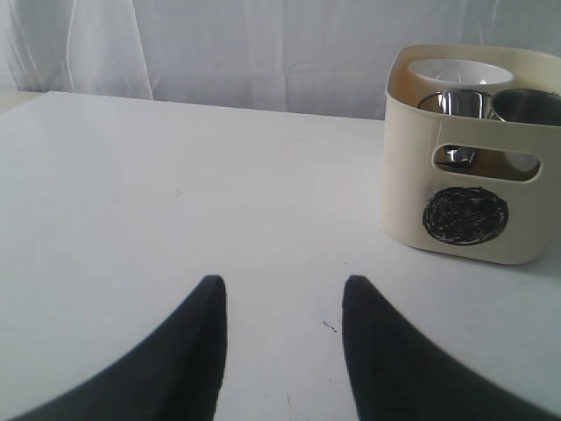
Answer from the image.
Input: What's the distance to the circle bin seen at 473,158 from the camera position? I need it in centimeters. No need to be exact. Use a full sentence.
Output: The camera is separated from the circle bin seen at 473,158 by 48 cm.
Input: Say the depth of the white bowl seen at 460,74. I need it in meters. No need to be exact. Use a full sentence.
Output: The white bowl seen at 460,74 sits 0.59 m from the camera.
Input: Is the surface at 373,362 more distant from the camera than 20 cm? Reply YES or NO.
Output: NO.
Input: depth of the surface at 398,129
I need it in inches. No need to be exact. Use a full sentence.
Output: From the viewpoint of this photo, the surface at 398,129 is 16 in away.
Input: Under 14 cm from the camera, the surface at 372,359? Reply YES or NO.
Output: YES.
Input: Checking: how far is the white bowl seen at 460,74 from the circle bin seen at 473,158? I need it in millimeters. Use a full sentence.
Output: Measured in 3D, the distance from the white bowl seen at 460,74 to the circle bin seen at 473,158 is 166 mm.
